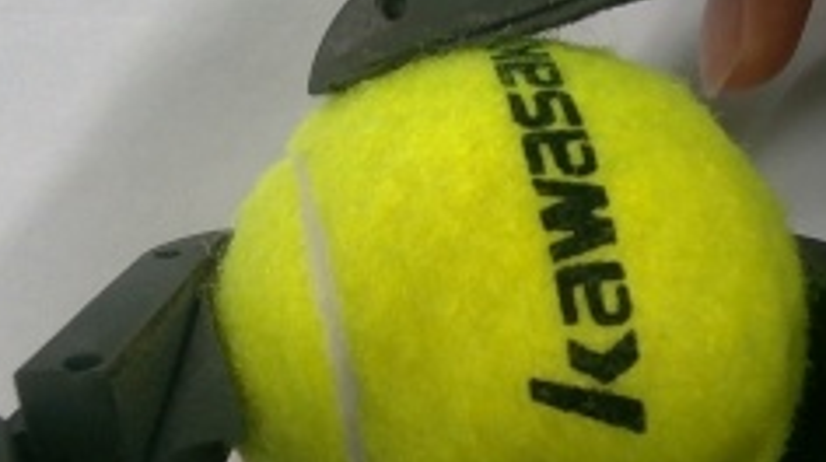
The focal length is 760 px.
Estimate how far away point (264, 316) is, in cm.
7.9
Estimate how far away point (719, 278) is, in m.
0.074
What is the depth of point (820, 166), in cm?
18.9
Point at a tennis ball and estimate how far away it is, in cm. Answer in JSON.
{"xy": [509, 316], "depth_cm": 7.0}
